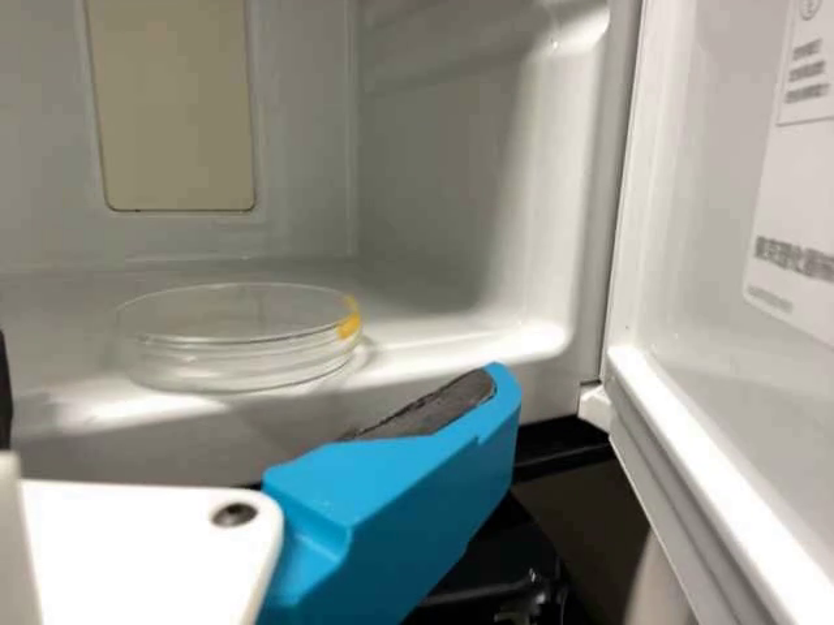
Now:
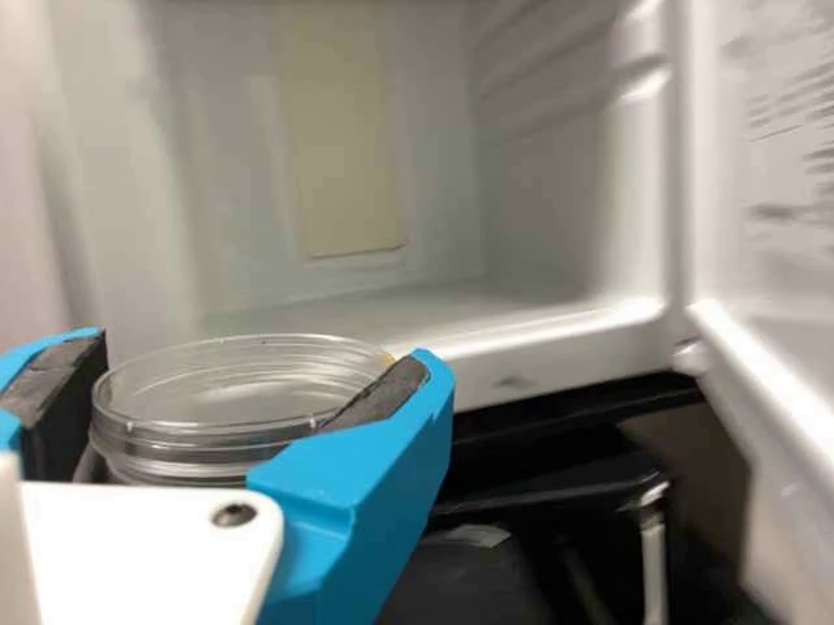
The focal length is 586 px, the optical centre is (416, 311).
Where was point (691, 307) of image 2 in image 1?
[611, 348]
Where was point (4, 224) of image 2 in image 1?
out of view
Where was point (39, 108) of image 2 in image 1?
out of view
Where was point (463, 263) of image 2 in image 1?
[330, 241]
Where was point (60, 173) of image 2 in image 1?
out of view
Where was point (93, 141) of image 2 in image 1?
out of view
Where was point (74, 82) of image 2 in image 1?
out of view
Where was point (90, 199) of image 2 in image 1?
out of view
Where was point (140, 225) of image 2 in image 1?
out of view
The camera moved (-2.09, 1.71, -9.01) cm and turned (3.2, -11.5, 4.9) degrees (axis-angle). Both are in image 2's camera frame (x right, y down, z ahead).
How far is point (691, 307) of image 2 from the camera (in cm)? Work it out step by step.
Match in image 1: (611, 348)
Lens distortion: small
Without the rotation = (611, 348) rotated by (-3.2, 11.5, -4.9) degrees = (759, 362)
Disparity in x = 759 - 691 = 68 px
Pixels from centre = 759 - 416 = 343 px
Depth = (focal length * move right - pixels from centre * move ahead) / disparity = (586 * (-2.09) - 343 * (-9.01)) / 68 = (-1224.74 - (-3090.43)) / 68 = 1865.69 / 68 = 27.4 cm
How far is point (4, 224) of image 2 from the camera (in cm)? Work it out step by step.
Match in image 1: out of view, so can't triangulate
Depth ~ 25.7 cm
